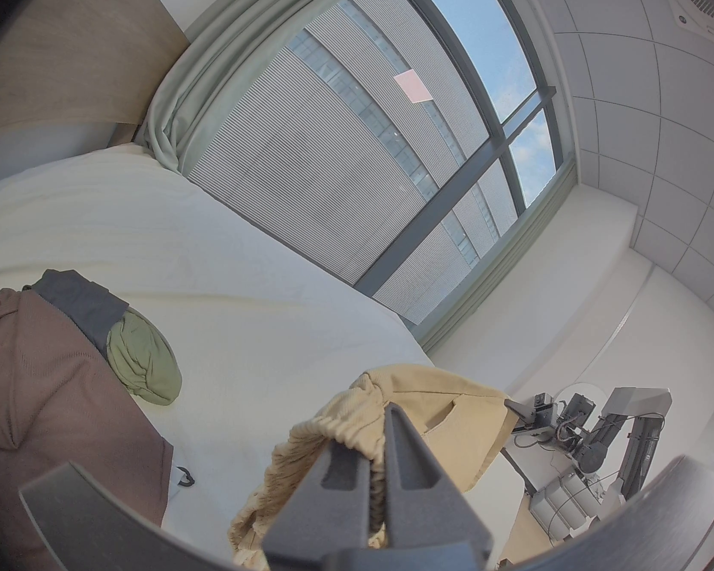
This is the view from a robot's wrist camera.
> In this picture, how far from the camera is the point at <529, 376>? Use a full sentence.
Measured from the camera, the point at <529, 376> is 174 cm away.
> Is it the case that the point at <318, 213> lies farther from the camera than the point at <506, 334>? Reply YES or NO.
NO
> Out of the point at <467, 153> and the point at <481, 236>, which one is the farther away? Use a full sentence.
As for the point at <467, 153> and the point at <481, 236>, the farther away is the point at <481, 236>.
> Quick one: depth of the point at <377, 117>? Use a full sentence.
The distance between the lens and the point at <377, 117> is 106 cm.
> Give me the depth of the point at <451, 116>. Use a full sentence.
Along the camera's viewing axis, the point at <451, 116> is 118 cm out.
